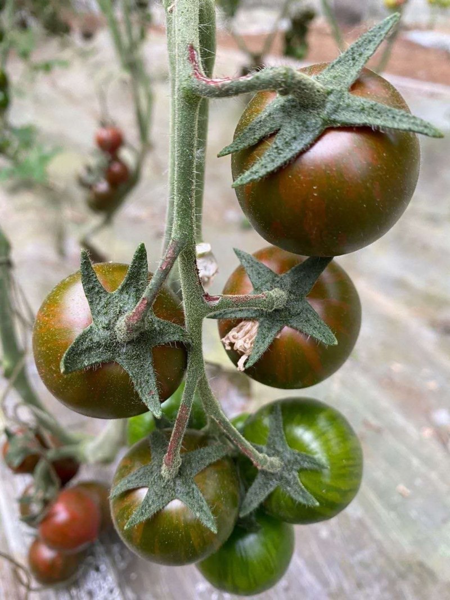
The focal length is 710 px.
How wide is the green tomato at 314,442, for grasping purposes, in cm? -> About 3.5 centimeters
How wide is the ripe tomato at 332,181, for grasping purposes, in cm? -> About 3.8 centimeters
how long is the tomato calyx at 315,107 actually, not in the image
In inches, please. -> About 1.8 inches
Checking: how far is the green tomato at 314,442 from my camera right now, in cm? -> About 20.3 centimeters
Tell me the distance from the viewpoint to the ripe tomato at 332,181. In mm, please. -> About 144 millimeters
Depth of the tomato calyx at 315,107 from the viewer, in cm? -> About 14.4 centimeters
